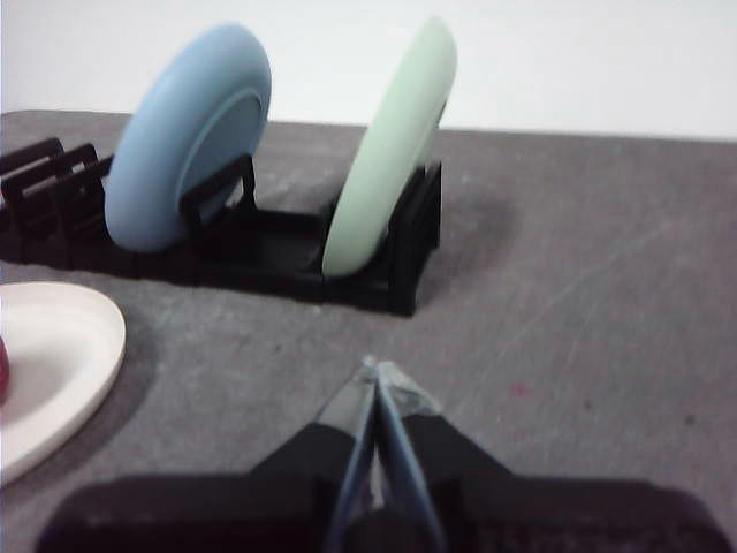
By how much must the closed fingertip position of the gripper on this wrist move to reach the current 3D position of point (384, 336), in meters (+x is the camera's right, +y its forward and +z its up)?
(0.005, 0.224, -0.017)

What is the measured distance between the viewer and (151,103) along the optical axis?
319mm

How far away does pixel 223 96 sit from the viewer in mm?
362

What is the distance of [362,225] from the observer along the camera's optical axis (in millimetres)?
310

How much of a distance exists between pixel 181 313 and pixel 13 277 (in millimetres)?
174

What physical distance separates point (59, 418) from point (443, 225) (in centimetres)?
34.2

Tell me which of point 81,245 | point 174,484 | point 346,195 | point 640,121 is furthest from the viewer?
point 640,121

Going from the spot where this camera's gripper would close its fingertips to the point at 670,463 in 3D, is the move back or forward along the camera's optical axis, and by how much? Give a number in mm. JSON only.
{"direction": "forward", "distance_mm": 130}

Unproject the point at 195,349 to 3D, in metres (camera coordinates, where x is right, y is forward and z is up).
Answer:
(-0.124, 0.354, -0.051)

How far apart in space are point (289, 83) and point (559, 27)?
38.8 centimetres

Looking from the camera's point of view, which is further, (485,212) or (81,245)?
(485,212)

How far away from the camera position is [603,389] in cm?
30.8

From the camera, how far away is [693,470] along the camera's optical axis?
260 mm

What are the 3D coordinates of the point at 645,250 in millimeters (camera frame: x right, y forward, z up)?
(226, 441, 21)

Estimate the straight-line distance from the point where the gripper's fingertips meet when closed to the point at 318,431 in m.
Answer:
0.042

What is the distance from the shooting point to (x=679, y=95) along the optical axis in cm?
66.4

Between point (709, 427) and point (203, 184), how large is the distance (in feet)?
1.223

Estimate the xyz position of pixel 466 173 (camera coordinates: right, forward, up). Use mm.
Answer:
(104, 602, 118)

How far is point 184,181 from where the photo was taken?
0.373 metres

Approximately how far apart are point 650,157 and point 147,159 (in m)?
0.559

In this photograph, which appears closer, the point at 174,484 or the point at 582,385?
the point at 174,484

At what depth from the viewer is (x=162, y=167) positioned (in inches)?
13.49

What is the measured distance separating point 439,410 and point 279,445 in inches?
3.60

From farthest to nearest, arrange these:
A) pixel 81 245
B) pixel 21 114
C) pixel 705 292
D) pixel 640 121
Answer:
pixel 21 114
pixel 640 121
pixel 81 245
pixel 705 292

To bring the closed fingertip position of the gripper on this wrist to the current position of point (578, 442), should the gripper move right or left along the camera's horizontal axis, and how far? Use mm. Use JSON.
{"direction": "right", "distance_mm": 107}

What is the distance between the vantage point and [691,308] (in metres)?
0.371

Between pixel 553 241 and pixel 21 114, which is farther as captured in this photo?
pixel 21 114
